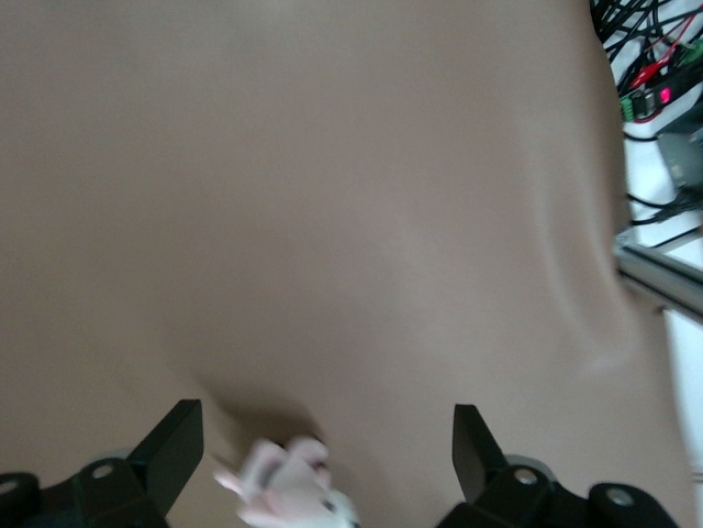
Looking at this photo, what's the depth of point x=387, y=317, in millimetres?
About 541 mm.
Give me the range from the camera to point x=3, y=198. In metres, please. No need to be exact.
It's 0.44 m away.
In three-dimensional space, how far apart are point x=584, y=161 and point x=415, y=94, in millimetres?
Close to 217 mm.
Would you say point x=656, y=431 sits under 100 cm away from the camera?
Yes
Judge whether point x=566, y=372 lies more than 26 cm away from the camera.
Yes
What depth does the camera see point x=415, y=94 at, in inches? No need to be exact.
Around 17 in.
